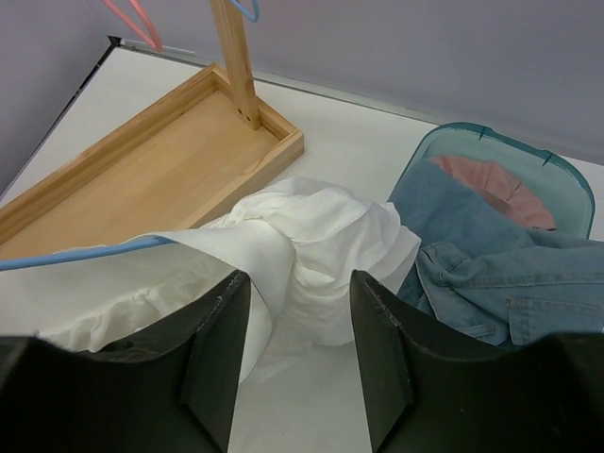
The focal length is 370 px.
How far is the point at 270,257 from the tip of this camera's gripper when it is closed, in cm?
1.3

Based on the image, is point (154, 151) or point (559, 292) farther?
point (154, 151)

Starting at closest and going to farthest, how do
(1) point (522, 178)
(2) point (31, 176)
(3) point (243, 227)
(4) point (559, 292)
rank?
(3) point (243, 227), (4) point (559, 292), (1) point (522, 178), (2) point (31, 176)

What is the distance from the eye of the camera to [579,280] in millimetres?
370

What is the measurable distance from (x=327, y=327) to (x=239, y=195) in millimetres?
421

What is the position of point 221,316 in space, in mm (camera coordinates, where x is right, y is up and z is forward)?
(-22, -25, 103)

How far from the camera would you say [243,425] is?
18.79 inches

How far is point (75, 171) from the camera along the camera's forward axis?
1.968 ft

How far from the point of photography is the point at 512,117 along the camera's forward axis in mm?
642

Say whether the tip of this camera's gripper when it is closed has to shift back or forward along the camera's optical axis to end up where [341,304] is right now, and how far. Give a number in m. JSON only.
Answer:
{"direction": "forward", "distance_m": 0.030}

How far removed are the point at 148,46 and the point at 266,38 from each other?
29.0 cm

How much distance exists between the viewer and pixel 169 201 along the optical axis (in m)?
0.612

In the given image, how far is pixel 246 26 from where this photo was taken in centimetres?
66.4

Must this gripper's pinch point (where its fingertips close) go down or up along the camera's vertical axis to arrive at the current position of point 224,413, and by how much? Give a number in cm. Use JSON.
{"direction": "down", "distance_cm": 3.6}

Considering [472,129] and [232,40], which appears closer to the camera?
[232,40]

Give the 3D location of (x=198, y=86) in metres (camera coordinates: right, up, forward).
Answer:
(-0.186, 0.254, 0.678)

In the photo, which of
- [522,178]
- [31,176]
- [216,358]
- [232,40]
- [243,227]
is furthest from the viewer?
[31,176]

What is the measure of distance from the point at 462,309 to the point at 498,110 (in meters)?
0.397

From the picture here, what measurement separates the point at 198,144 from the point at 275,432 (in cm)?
47.4

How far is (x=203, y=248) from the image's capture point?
147 millimetres

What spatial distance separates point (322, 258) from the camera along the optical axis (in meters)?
0.168

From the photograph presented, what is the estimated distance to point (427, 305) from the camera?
44.1 centimetres

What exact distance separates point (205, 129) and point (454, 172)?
0.432 m

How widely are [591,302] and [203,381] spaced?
423 millimetres

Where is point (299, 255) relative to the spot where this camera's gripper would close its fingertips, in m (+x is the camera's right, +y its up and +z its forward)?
(0.003, 0.005, 0.020)

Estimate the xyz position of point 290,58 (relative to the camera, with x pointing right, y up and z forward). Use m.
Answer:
(-0.018, 0.313, 0.692)

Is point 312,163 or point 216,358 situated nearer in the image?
point 216,358
